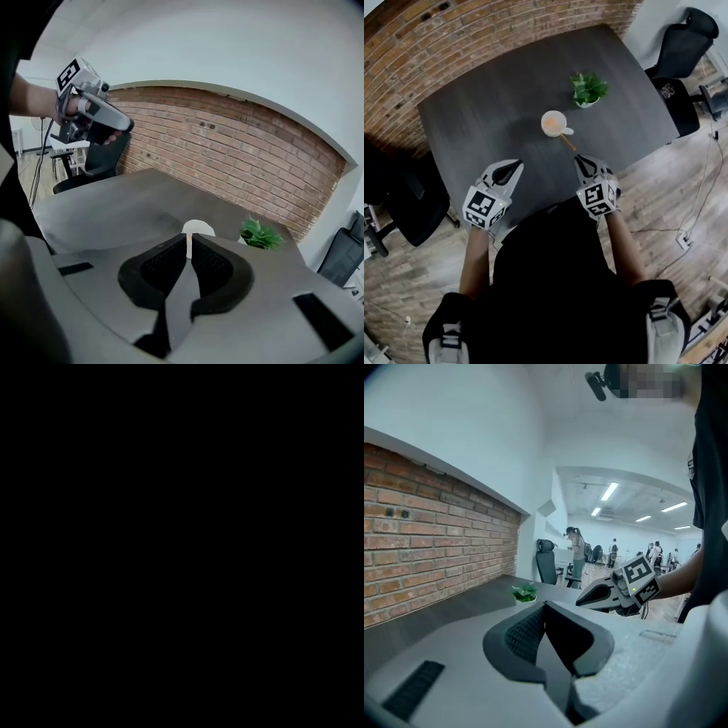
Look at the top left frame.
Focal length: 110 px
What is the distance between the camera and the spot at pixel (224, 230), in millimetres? 449 mm
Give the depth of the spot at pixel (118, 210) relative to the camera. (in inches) 15.5 in
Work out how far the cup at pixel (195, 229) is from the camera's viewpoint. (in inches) 12.6 in
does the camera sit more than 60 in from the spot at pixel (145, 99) no
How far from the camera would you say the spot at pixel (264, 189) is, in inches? 23.5 in
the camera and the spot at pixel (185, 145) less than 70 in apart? yes
